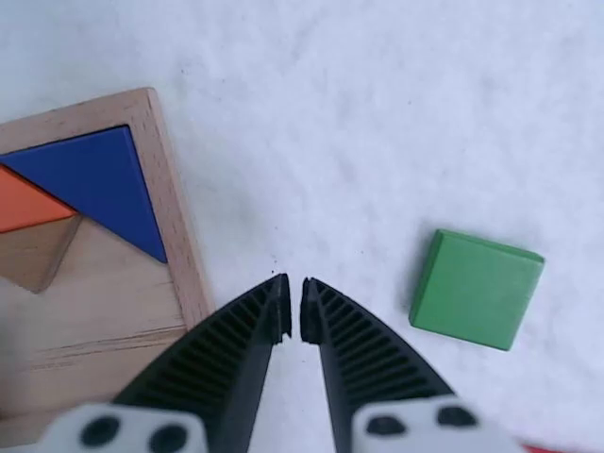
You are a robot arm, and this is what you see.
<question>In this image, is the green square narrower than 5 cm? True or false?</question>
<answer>true</answer>
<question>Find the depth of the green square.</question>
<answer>14.5 cm</answer>
